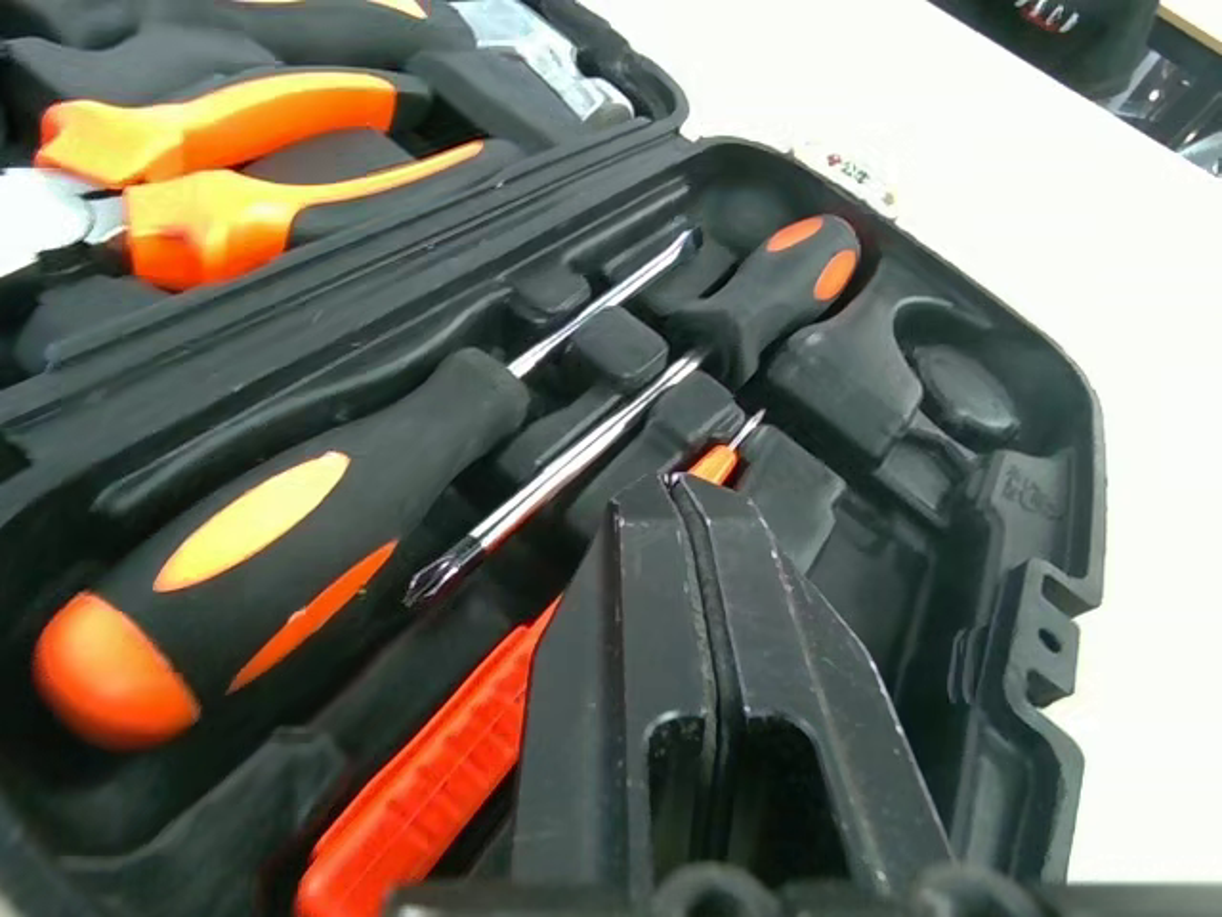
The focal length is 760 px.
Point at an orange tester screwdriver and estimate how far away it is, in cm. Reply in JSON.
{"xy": [409, 812], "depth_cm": 9.3}
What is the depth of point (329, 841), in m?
0.090
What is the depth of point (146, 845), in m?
0.084
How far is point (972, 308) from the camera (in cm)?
22.1
